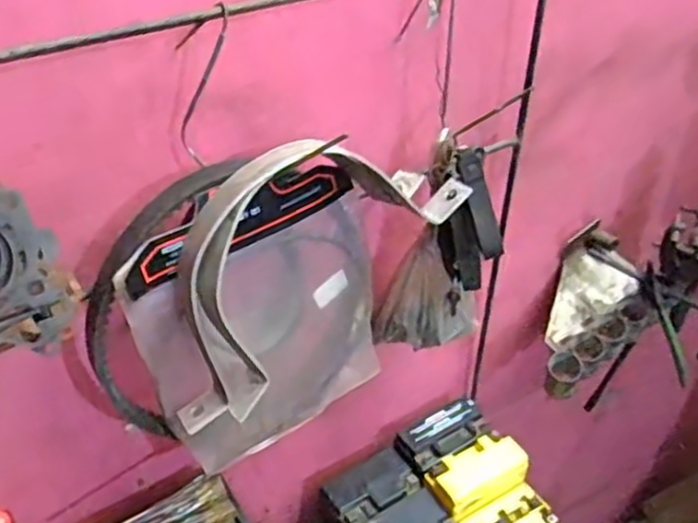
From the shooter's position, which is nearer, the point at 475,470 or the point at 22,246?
the point at 22,246

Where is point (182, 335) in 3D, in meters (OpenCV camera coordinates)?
(-0.129, 0.058, 0.557)

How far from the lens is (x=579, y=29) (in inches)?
30.52

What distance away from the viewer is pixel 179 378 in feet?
1.872

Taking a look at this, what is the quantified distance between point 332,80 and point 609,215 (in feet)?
1.566

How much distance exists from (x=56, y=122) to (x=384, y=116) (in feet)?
0.959

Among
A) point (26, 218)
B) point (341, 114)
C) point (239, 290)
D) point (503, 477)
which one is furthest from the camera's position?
point (503, 477)

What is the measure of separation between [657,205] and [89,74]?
2.518 feet

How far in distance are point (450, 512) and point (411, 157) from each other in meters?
0.414

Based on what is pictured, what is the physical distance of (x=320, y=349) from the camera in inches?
26.23

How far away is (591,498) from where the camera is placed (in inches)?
62.09

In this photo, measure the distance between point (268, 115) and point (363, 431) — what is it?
484 millimetres

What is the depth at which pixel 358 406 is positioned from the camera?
91.6 centimetres

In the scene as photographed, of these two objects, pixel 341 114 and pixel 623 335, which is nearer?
pixel 341 114

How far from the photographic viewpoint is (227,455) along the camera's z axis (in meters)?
0.637

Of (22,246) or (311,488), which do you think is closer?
(22,246)

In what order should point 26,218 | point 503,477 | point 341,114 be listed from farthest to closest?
1. point 503,477
2. point 341,114
3. point 26,218

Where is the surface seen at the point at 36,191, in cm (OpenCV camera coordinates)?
(-22.6, -5.1, 51.9)

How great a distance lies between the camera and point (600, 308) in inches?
36.19

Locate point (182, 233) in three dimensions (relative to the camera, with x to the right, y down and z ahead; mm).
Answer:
(-122, -21, 527)

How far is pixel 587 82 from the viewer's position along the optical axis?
2.745 ft

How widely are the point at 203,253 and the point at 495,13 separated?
0.380 metres

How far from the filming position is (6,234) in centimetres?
46.5
